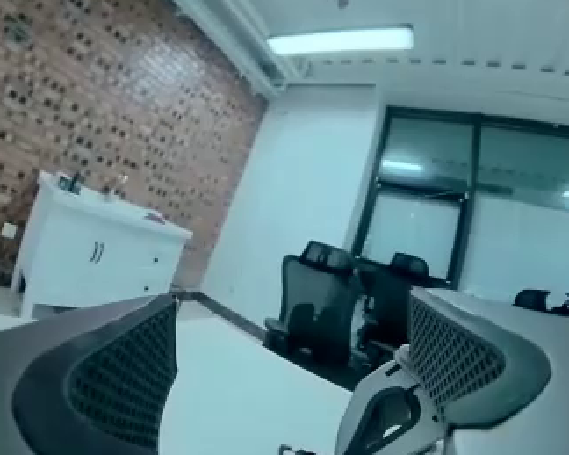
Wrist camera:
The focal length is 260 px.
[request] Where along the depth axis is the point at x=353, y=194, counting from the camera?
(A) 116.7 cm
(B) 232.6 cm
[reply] B
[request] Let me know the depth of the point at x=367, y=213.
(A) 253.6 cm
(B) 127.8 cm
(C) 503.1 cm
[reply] A
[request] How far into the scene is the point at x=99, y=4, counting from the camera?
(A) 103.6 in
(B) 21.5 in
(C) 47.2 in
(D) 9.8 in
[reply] C
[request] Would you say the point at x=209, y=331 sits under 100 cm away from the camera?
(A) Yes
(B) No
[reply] A
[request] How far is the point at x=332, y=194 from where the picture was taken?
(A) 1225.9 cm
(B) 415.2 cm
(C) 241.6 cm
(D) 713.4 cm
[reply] C
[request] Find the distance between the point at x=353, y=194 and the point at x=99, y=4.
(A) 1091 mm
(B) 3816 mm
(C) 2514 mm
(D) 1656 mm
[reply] C
